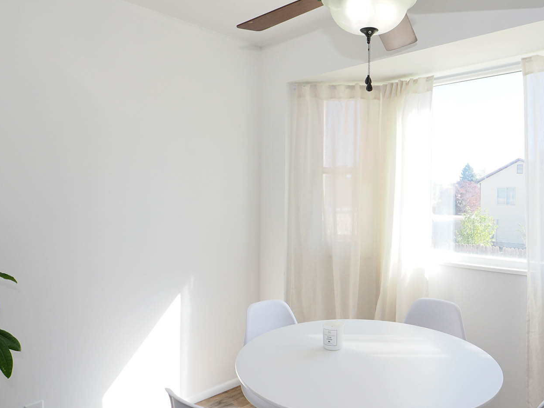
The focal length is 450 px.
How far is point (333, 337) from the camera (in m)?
2.00
